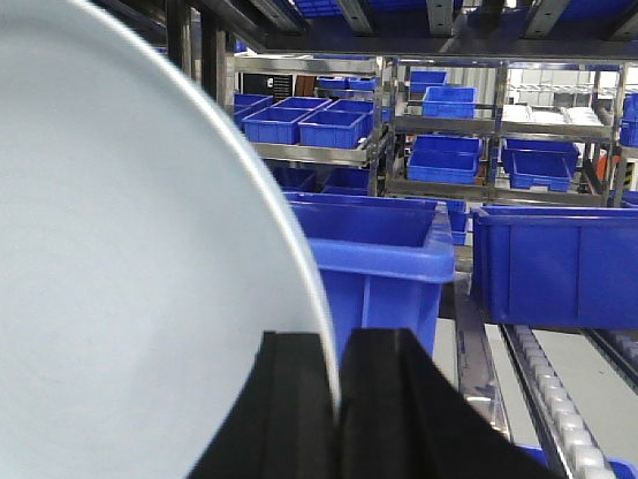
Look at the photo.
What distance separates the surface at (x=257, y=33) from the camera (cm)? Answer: 102.9
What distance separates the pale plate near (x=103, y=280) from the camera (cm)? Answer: 14.9
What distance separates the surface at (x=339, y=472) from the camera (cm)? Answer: 8.0
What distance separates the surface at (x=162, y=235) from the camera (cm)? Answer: 14.2
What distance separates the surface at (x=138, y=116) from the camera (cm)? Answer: 13.3
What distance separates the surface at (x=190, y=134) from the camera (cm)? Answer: 12.7
